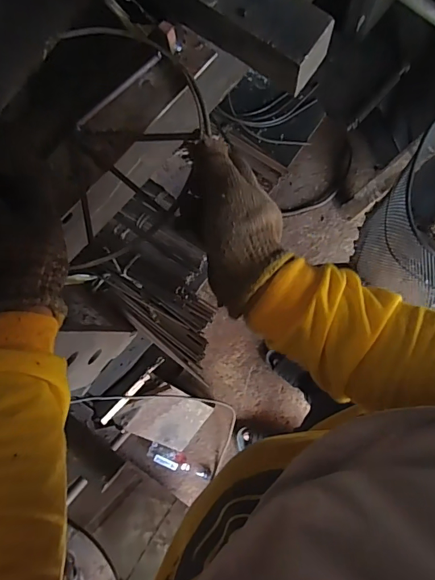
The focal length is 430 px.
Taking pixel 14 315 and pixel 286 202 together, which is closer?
pixel 14 315

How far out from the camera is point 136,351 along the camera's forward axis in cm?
106.8

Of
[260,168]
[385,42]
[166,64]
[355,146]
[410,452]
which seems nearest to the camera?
[410,452]

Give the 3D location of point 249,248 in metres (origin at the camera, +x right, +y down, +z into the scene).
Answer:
(0.024, -0.030, 0.318)

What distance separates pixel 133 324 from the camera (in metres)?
0.938

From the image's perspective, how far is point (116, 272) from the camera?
92.4 cm

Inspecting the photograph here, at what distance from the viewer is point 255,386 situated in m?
1.295

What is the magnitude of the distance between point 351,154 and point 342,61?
1.282ft

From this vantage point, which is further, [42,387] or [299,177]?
[299,177]

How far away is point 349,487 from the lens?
238mm

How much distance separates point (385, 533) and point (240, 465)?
0.728 ft

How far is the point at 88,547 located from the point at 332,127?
117.3 cm

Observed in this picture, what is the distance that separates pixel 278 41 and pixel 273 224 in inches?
5.71

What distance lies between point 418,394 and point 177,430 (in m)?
0.955

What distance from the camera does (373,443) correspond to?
27.2 centimetres

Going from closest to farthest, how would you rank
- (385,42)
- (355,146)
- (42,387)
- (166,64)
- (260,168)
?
(42,387) → (166,64) → (260,168) → (385,42) → (355,146)

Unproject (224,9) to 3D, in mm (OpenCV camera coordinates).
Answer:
(7, -226, 352)

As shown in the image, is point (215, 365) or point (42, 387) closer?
point (42, 387)

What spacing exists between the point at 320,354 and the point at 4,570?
0.241 meters

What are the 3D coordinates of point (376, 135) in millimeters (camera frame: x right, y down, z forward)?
(463, -449, 1244)

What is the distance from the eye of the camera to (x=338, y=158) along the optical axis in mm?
1289

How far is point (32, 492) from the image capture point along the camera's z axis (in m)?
0.288

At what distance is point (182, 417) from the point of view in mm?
1162
